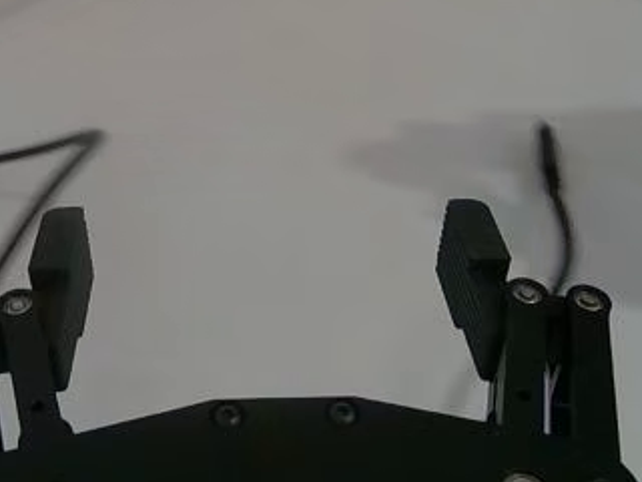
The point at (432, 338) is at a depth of 29.3 cm.
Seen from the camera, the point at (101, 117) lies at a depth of 42.6 cm.
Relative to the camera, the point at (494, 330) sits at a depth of 15.1 cm.
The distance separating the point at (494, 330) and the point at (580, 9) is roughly 34.3 cm.
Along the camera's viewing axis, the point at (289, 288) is 31.9 cm out.
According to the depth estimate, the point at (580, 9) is 44.3 cm from the camera.
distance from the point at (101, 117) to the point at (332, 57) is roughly 13.3 cm
